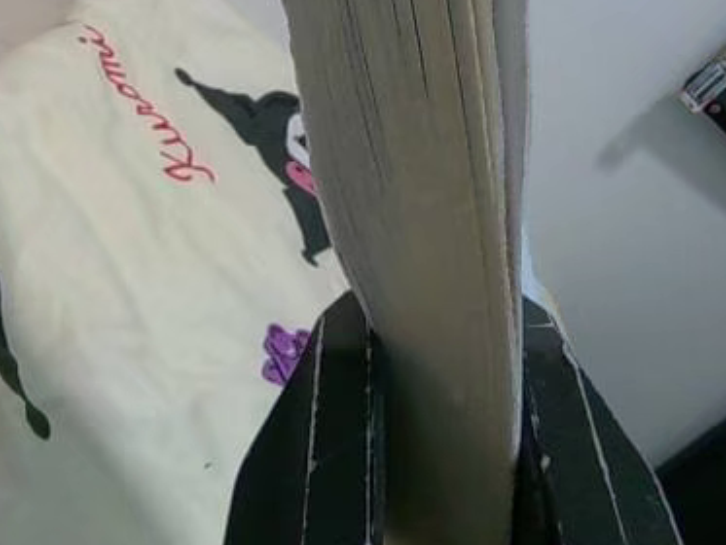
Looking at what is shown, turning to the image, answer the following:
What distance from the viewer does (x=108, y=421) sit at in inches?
14.54

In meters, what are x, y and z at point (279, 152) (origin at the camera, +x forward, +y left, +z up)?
(0.750, 0.080, 0.115)

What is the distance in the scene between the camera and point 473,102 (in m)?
0.064

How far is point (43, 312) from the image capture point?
0.388 metres

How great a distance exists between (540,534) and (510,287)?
2.1 centimetres

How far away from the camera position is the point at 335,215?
0.270 feet

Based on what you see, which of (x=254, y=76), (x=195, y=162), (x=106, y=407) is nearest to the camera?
(x=106, y=407)

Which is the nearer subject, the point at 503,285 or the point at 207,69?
the point at 503,285

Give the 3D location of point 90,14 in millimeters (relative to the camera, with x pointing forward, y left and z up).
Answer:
(714, 251, 238)

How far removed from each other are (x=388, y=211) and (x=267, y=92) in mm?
763

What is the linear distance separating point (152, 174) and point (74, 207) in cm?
10.4

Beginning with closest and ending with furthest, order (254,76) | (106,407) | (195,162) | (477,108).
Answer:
(477,108), (106,407), (195,162), (254,76)

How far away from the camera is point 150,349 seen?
432 mm

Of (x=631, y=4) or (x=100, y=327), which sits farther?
(x=631, y=4)

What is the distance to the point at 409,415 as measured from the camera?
0.267ft

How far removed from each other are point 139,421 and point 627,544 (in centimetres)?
34.6

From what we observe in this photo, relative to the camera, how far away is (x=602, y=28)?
0.867 metres

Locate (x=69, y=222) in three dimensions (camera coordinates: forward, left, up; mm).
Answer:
(451, 167, 29)

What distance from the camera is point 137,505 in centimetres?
35.2

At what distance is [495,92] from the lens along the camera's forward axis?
6.3 cm

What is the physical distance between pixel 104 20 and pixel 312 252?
294 millimetres

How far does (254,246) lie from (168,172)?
84mm

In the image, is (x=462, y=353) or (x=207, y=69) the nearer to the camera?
(x=462, y=353)
